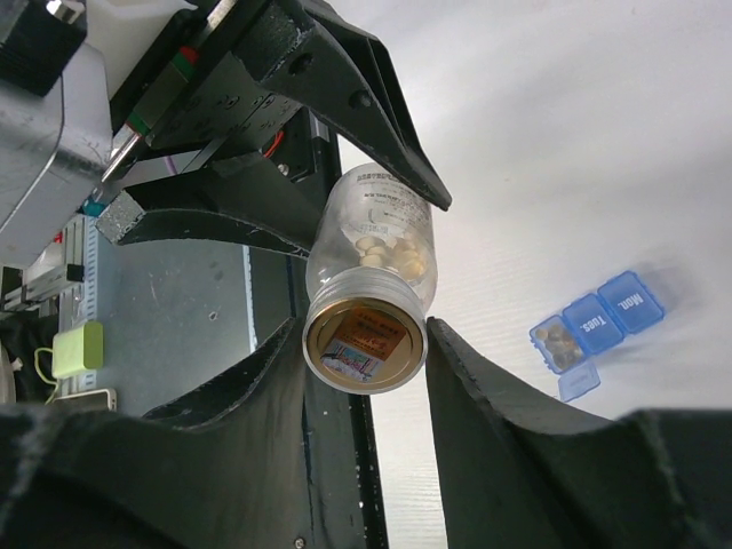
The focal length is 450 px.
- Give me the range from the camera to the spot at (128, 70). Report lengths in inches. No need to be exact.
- 5 inches
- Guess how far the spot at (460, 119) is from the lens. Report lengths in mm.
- 418 millimeters
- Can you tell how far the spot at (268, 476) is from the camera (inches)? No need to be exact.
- 3 inches
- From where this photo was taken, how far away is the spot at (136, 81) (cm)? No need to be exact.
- 12 centimeters
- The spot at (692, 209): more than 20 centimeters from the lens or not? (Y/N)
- Y
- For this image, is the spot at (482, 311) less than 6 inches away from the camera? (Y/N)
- N
